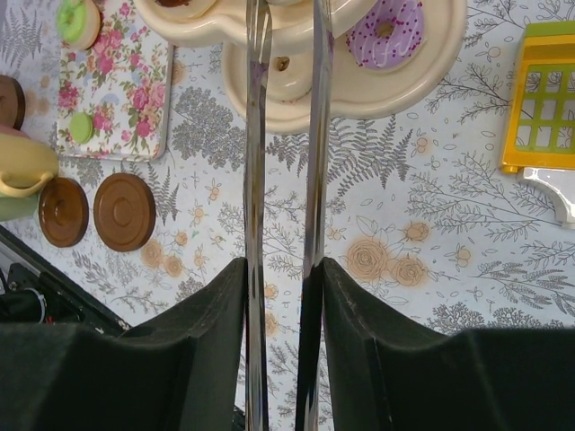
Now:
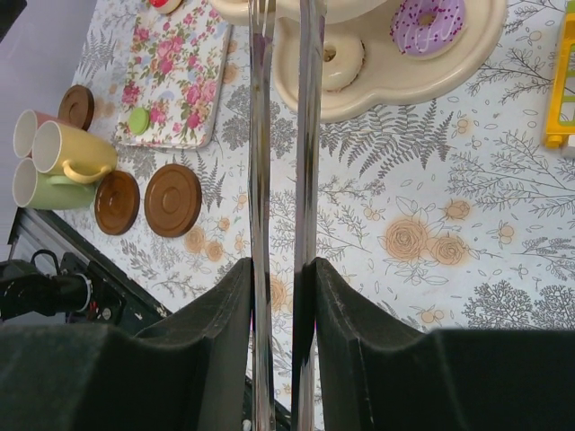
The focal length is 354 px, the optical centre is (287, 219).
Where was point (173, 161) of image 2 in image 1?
[122, 169]
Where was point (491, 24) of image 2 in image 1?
[451, 38]
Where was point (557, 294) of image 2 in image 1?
[508, 316]
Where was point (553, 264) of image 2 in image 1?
[506, 287]
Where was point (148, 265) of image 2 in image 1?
[105, 279]
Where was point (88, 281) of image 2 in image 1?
[41, 296]
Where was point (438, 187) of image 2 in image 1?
[398, 207]
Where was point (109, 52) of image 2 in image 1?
[34, 37]
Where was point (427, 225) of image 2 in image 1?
[387, 246]
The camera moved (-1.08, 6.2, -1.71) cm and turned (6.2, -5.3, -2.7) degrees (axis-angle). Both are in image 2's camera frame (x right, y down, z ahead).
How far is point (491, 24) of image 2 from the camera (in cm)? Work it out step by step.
Same point in image 1: (451, 38)
Lens distortion: small
Without the rotation = (451, 38) rotated by (-6.2, 5.3, 2.7) degrees = (491, 85)
Shift in y = 85 − 24 = 61 px
Pixels from centre = 85 − 219 = -134 px
Depth = (focal length × move down − pixels from centre × move ahead) / shift = (354 × 6.2 − (-134) × (-1.71)) / 61 = (2194.8 − 229.14) / 61 = 1965.66 / 61 = 32.2 cm
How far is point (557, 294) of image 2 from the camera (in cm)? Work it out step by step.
Same point in image 1: (508, 316)
Lens distortion: small
Without the rotation = (508, 316) rotated by (-6.2, 5.3, 2.7) degrees = (560, 379)
Shift in y = 379 − 294 = 85 px
Pixels from centre = 379 − 219 = 160 px
Depth = (focal length × move down − pixels from centre × move ahead) / shift = (354 × 6.2 − 160 × (-1.71)) / 85 = (2194.8 − (-273.6)) / 85 = 2468.4 / 85 = 29.0 cm
